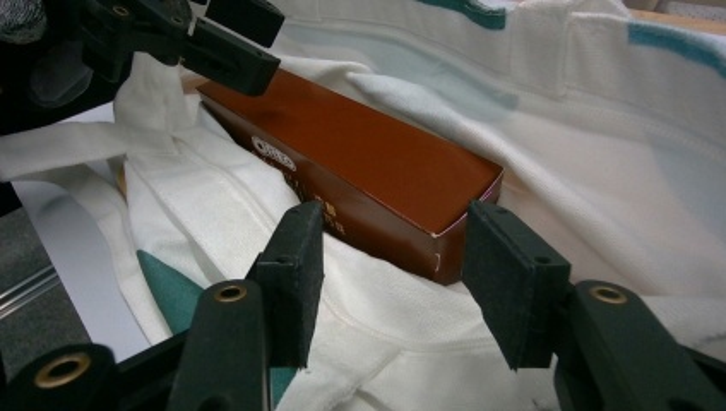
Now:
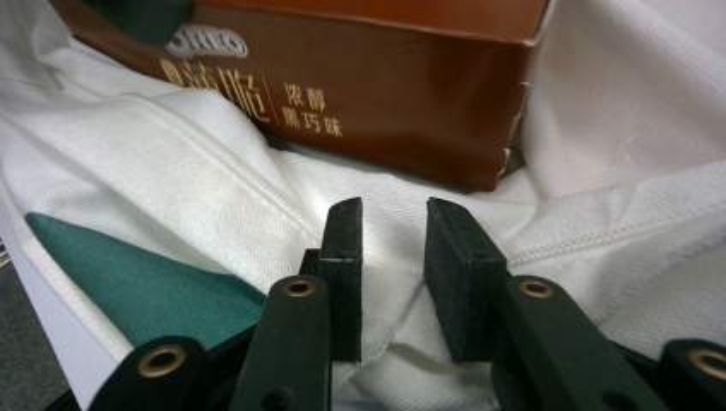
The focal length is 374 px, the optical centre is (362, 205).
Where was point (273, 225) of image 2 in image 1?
hidden
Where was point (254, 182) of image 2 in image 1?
hidden
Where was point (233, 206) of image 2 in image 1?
hidden
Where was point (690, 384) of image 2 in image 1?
on the gripper
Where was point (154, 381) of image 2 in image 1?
on the gripper
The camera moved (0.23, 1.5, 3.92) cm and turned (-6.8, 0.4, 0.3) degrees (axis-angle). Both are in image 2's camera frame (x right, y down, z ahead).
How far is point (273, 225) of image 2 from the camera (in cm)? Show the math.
In image 1: hidden, so can't triangulate
Depth by eye ≈ 9.8 cm
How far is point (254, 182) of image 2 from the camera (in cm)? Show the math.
In image 1: hidden, so can't triangulate
Depth by eye ≈ 10.2 cm
